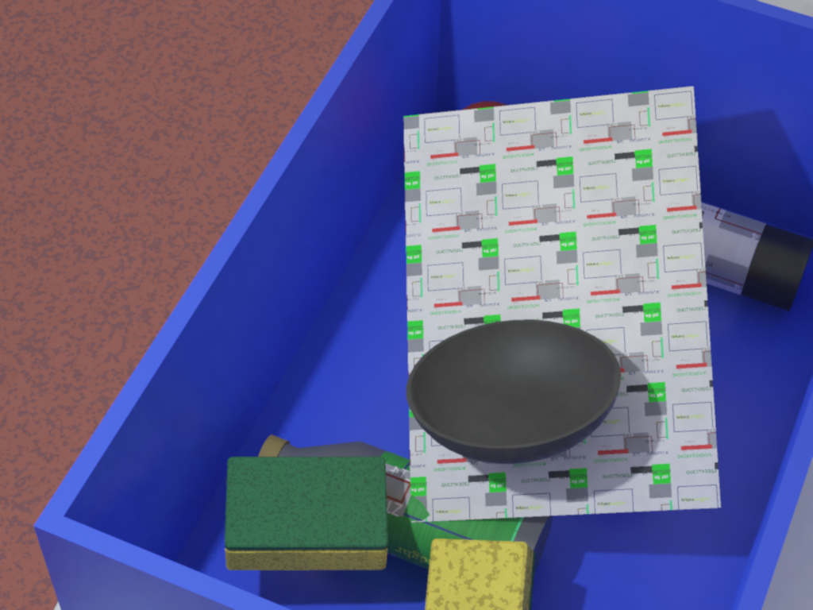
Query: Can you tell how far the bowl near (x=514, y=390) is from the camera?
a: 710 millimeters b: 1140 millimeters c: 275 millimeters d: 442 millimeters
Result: b
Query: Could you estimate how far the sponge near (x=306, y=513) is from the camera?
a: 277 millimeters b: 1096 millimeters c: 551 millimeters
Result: b
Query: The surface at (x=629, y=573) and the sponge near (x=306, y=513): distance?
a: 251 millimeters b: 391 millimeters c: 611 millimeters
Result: a
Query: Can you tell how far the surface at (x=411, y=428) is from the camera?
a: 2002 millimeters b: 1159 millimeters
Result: b
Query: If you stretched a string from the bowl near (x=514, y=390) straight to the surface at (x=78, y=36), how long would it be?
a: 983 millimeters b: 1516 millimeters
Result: b
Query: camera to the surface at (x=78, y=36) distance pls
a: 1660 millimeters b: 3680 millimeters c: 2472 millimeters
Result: c
